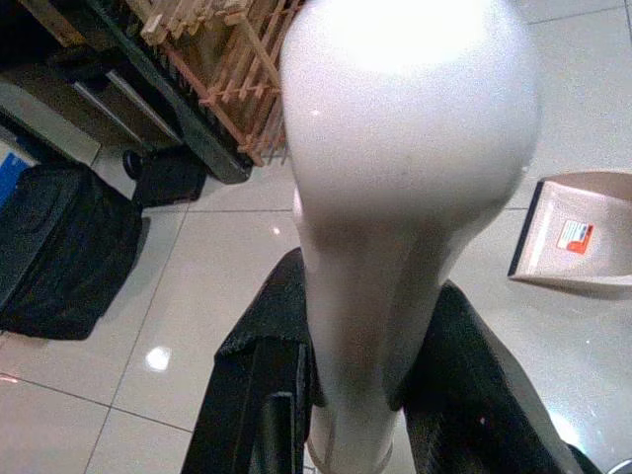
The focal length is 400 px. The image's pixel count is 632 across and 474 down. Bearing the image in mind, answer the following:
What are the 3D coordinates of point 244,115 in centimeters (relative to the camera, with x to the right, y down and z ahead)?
(-19.0, -31.6, 103.0)

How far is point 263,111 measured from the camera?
104.1 cm

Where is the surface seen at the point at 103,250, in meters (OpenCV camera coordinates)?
(-0.586, 0.035, 1.087)

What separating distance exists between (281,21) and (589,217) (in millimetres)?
797

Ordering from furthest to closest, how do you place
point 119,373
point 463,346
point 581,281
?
point 119,373 → point 581,281 → point 463,346

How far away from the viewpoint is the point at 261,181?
1.097 meters

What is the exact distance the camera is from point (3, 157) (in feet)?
3.939

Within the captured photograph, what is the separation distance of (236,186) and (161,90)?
13.13 inches

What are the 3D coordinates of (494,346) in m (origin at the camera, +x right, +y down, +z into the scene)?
(0.027, 0.017, 0.061)

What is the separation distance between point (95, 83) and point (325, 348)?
114.9 cm

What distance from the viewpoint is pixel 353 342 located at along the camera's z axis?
0.197ft

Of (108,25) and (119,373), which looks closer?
(108,25)

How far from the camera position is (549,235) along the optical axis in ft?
2.455

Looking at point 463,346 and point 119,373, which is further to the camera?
point 119,373

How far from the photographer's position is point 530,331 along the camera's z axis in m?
0.702

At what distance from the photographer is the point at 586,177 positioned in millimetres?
737

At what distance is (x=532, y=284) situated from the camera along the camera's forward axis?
2.402 ft

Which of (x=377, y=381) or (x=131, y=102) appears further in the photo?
(x=131, y=102)

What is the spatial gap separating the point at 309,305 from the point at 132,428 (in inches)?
41.29

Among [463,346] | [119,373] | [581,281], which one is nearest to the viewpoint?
[463,346]

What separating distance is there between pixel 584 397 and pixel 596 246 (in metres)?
0.262

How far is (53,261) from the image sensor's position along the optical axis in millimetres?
1006

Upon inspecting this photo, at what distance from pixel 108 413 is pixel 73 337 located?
0.257 metres
